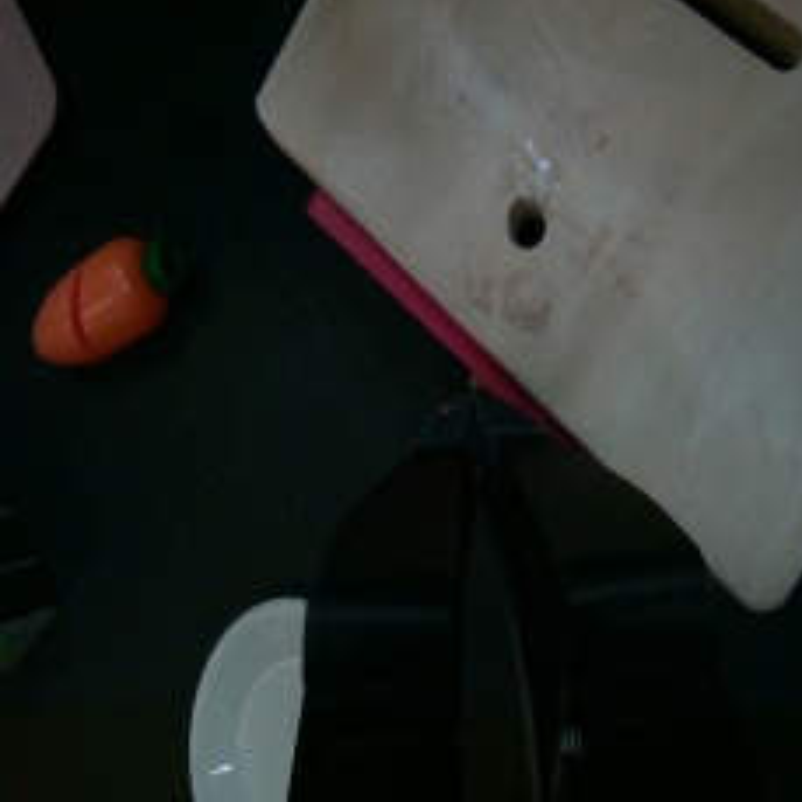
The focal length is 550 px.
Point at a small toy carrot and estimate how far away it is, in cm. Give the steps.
Position in the image: (106, 302)
Edges: (44, 360), (170, 249)
Size in pixels = sqrt((170 - 44)**2 + (360 - 249)**2) = 168 px
Actual size ~ 7.7 cm
Depth = focal length * actual size / size in pixels = 550 * 7.7 / 168 = 25.2 cm
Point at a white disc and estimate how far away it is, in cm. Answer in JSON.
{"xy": [250, 698], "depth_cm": 24.3}
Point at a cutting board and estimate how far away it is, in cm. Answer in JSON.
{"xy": [614, 152], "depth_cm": 12.1}
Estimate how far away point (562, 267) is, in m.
0.122
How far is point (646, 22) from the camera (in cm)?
12.0
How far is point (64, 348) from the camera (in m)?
0.255
